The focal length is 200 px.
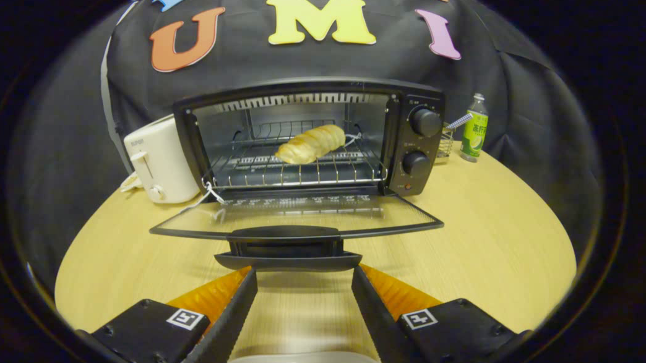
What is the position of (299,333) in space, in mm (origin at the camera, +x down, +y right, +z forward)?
(156, -17, 131)

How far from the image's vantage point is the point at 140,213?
10.59 inches

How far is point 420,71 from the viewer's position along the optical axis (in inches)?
21.44

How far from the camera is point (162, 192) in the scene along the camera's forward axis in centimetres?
26.5

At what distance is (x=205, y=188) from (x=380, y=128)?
26.0cm

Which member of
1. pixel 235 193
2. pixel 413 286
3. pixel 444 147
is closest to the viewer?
pixel 413 286

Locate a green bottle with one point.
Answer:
[473,129]

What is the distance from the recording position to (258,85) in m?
0.184

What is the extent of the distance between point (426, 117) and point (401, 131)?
3.8cm

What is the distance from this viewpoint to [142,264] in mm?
173

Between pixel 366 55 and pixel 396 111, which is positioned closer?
pixel 396 111

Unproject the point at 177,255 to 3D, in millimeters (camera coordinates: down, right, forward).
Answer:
(110, -193, 199)

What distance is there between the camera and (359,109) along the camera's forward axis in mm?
353

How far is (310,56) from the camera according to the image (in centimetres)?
50.7

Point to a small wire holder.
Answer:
(444, 143)

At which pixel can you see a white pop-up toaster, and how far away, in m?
(160,159), 0.237 m

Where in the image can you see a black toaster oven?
(311,136)

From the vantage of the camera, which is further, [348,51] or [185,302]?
[348,51]

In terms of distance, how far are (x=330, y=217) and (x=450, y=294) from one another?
0.637 ft

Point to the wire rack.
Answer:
[294,168]

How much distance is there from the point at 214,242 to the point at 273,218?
9.1cm

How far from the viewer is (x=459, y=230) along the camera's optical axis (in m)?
0.232
